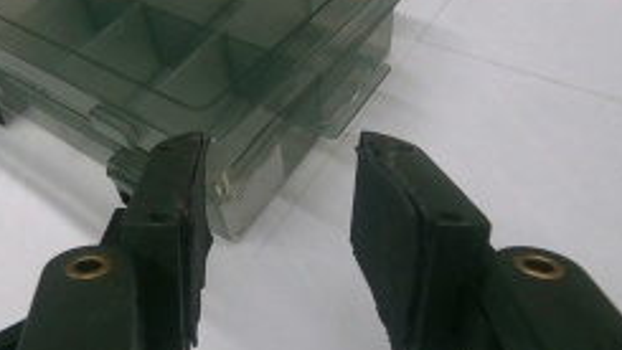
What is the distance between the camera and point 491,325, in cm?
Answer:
Depth: 7.4 centimetres.
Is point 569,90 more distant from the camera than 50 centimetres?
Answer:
No.
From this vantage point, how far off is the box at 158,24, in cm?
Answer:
Around 24.5 centimetres.
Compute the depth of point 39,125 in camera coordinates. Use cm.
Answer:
Looks like 25.3 centimetres.
